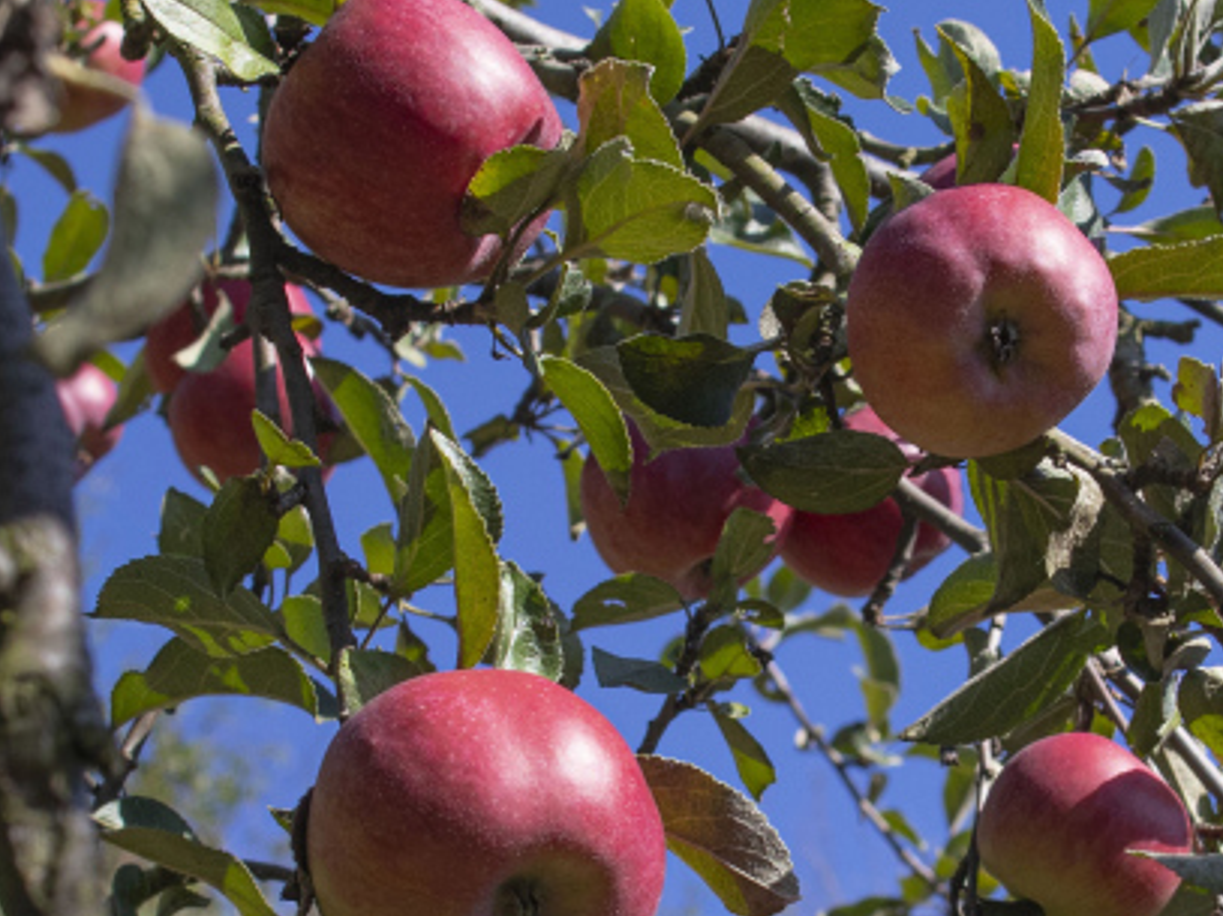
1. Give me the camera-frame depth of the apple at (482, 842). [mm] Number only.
475
